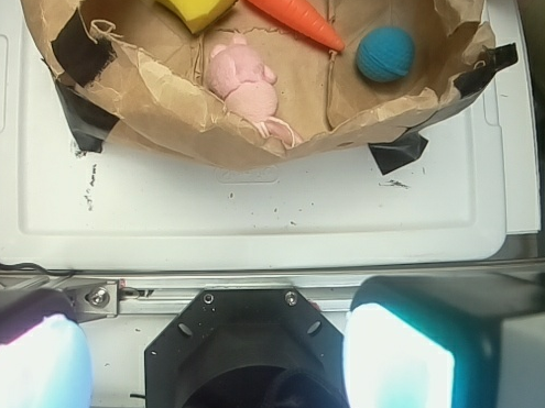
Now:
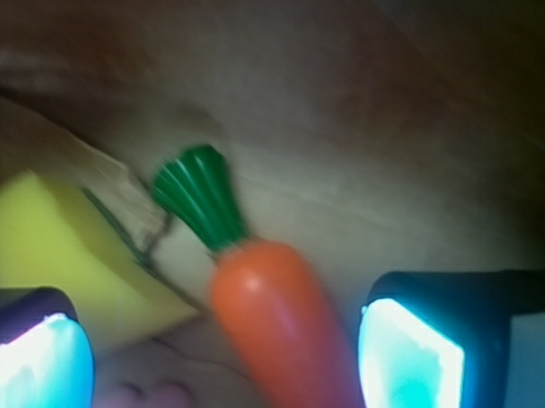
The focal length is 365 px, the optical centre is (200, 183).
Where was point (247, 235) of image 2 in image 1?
out of view
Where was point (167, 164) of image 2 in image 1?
out of view
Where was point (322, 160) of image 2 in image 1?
out of view
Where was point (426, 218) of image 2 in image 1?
out of view
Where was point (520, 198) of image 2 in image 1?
out of view
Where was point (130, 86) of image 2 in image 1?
out of view
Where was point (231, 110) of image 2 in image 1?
out of view
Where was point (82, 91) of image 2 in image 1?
out of view
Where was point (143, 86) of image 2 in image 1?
out of view
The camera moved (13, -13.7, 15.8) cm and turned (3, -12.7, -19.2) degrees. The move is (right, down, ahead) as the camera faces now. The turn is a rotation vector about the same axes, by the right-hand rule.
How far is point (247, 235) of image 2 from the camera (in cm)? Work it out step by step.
Same point in image 1: out of view, so can't triangulate
Depth ≈ 10.4 cm
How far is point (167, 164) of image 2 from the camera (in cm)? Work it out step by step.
Same point in image 1: out of view, so can't triangulate
Depth ≈ 10.3 cm
